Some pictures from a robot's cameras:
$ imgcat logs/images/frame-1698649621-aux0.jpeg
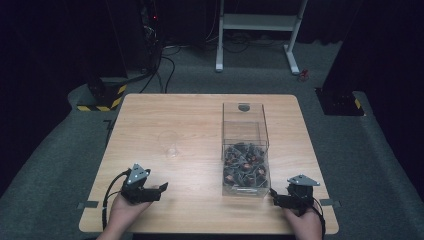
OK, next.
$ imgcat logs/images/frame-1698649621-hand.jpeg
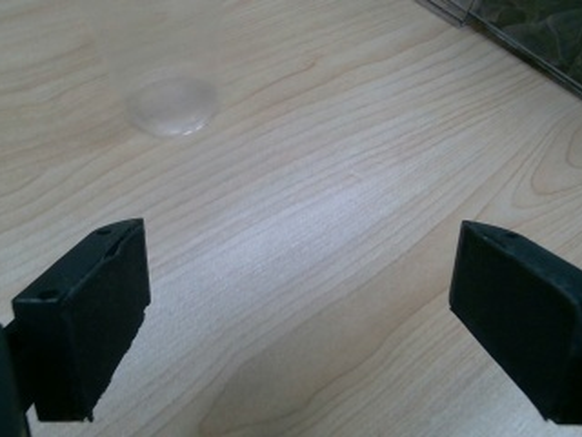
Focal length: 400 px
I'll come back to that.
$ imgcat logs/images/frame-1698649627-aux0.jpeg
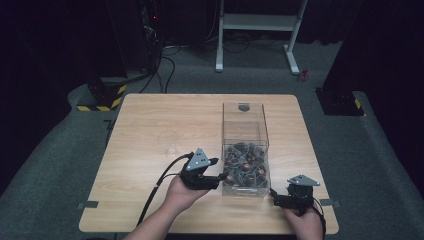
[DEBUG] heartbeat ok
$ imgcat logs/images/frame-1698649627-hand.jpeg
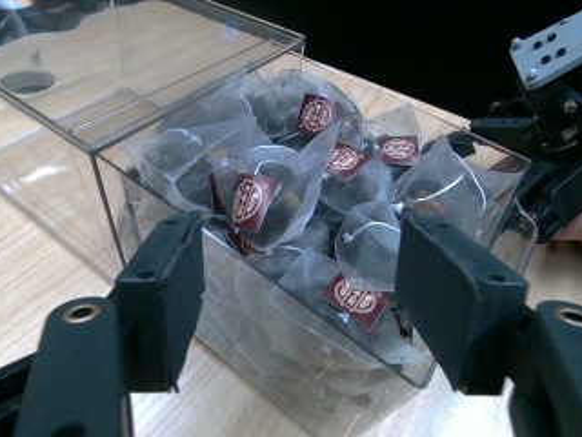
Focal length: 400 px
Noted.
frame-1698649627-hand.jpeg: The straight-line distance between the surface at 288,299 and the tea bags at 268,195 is 3.6 cm.
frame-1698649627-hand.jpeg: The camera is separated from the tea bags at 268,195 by 13.9 cm.
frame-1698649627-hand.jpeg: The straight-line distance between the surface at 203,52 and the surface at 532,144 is 23.9 cm.
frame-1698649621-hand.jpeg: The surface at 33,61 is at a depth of 20.9 cm.
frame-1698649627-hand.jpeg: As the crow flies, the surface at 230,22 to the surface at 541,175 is 21.9 cm.
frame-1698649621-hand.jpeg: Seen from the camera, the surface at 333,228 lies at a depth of 16.6 cm.
